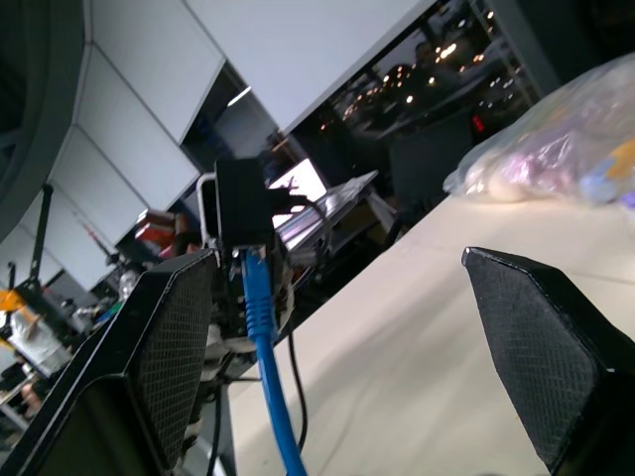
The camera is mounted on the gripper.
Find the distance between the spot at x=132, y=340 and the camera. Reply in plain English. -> I'd estimate 61mm.
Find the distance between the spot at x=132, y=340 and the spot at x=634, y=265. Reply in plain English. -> ~394mm
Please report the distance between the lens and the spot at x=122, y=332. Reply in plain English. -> Close to 63mm.
